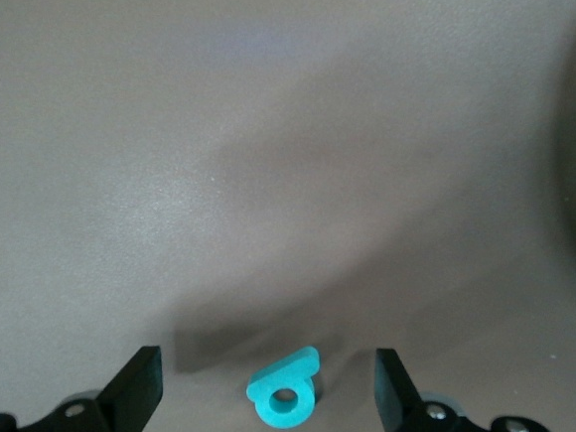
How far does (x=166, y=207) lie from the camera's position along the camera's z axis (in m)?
0.152

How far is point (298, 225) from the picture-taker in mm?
150

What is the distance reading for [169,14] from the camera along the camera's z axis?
144 millimetres

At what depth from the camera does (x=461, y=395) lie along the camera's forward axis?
15.5 centimetres

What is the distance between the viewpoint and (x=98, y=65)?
5.80 inches

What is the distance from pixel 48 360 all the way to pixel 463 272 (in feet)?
0.575

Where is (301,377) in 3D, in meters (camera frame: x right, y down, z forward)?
(0.005, 0.063, 0.148)

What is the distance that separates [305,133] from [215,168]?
0.037 m

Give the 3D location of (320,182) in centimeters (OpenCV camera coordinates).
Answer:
(1.2, -1.3, 14.8)

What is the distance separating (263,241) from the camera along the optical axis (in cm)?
15.2

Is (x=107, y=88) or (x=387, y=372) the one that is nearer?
(x=387, y=372)

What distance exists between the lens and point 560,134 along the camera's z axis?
14.0 cm

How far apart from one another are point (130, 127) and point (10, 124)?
4.8 centimetres

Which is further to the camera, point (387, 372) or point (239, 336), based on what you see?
point (239, 336)

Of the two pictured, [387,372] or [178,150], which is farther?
[178,150]

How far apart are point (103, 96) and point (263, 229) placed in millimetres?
80

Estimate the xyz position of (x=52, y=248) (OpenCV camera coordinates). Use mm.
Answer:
(-96, 13, 157)

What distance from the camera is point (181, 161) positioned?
0.150 metres

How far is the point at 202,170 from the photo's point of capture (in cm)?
15.0

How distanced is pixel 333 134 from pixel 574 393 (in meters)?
0.144

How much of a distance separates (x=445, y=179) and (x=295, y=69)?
0.231 feet
